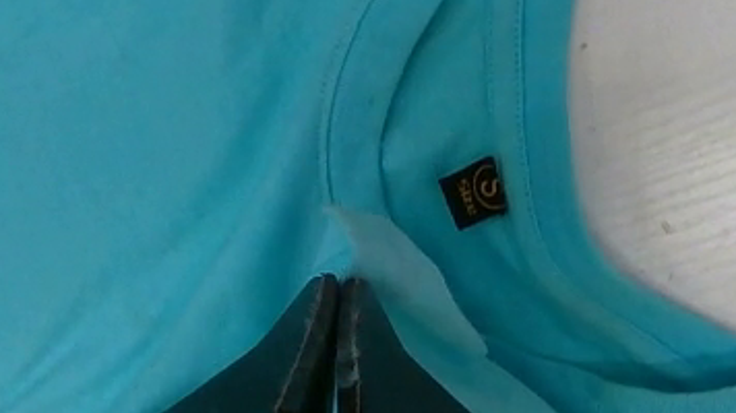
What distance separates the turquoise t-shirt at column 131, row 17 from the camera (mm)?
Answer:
246 mm
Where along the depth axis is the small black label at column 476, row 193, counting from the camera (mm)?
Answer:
229 mm
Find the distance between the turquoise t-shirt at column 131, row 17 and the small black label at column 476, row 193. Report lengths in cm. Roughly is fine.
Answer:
12 cm
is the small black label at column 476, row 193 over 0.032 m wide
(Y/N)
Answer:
N
